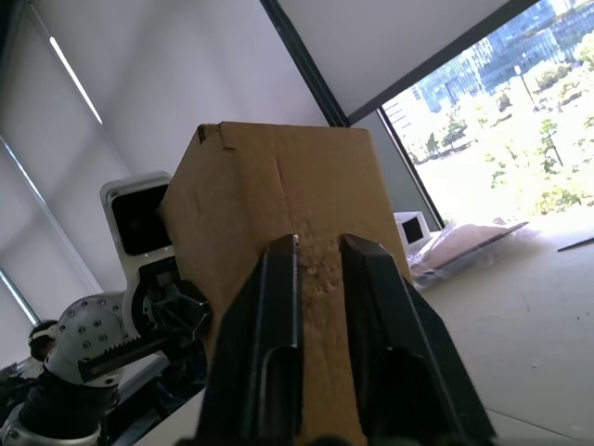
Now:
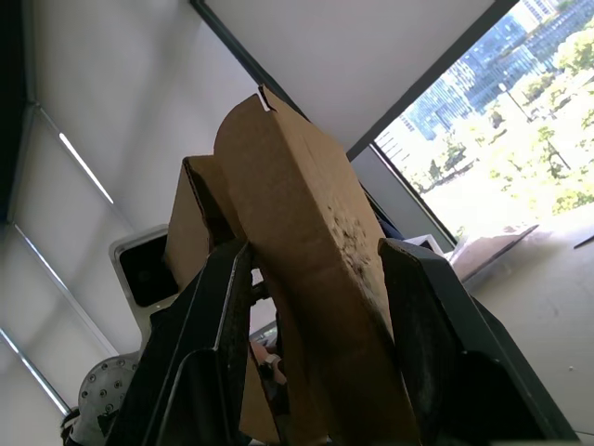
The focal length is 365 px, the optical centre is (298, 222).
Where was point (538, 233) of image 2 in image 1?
[527, 230]
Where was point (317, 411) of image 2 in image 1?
moved
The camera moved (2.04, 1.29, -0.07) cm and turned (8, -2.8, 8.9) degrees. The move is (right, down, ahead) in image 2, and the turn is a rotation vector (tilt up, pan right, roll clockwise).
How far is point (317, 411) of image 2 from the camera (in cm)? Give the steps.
In image 1: it moved, so can't triangulate
Depth ≈ 9.5 cm
